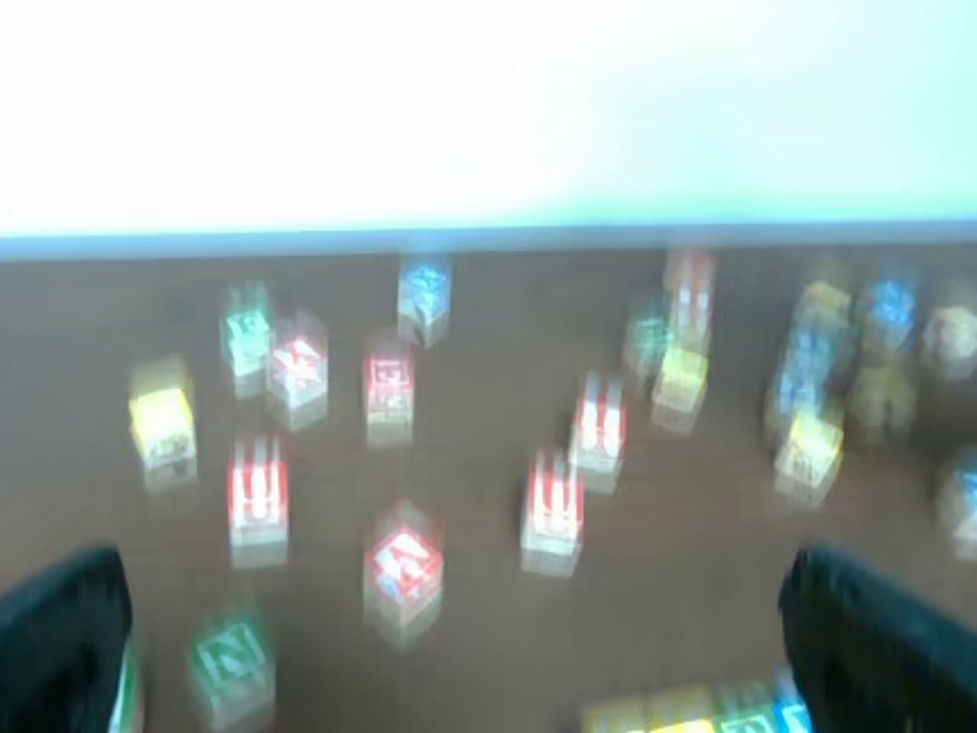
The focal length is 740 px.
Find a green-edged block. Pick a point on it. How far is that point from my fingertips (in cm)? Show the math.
Where the fingertips would meet: pixel (443, 588), depth ≈ 9.5 cm
Green-edged block: pixel (231, 661), depth ≈ 31.6 cm
Ahead = object depth - fingertip depth = 31.6 - 9.5 = 22.1 cm
Right of the fingertips ≈ -9.4 cm
Down from the fingertips ≈ 11.1 cm
Total distance = √(ahead² + right² + down²) = √(22.1² + (-9.4)² + 11.1²) = 26.5 cm
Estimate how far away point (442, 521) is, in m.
0.423
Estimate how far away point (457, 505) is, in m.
0.433
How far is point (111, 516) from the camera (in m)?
0.401
